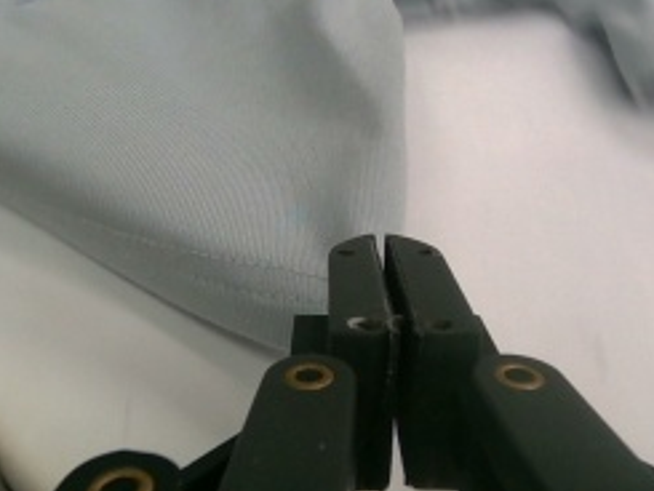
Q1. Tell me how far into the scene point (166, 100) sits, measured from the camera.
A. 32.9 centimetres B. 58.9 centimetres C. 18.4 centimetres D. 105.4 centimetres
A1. C.

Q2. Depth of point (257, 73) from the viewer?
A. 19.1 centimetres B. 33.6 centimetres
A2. A.

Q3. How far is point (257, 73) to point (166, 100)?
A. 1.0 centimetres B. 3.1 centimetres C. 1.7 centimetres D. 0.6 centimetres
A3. B.

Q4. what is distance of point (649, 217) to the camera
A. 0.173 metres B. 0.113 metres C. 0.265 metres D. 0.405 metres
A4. A.

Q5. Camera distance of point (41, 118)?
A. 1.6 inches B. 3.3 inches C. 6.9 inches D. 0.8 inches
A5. C.

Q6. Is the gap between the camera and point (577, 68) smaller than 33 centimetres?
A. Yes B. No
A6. A.

